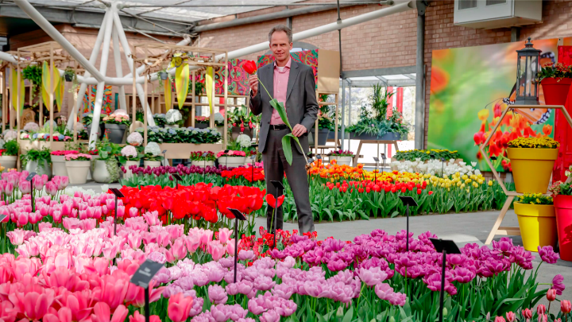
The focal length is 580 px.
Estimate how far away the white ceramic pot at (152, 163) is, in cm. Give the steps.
Opposite edges: (143, 164), (161, 163)
Real span: about 28.1 cm
Span in pixels = sqrt((161 - 143)^2 + (164 - 163)^2) = 18 px
Depth = focal length * real span / span in pixels = 580 * 28.1 / 18 = 905.4 cm
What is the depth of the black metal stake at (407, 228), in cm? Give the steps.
Opposite edges: (407, 204), (407, 251)
Real span: about 18.0 cm
Span in pixels = 251 - 204 = 47 px
Depth = focal length * real span / span in pixels = 580 * 18.0 / 47 = 222.1 cm
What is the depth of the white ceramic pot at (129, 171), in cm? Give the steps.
Opposite edges: (128, 160), (128, 178)
Real span: about 28.1 cm
Span in pixels = 178 - 160 = 18 px
Depth = focal length * real span / span in pixels = 580 * 28.1 / 18 = 905.4 cm
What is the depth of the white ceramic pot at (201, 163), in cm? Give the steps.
Opposite edges: (191, 164), (214, 164)
Real span: about 37.1 cm
Span in pixels = 214 - 191 = 23 px
Depth = focal length * real span / span in pixels = 580 * 37.1 / 23 = 935.6 cm
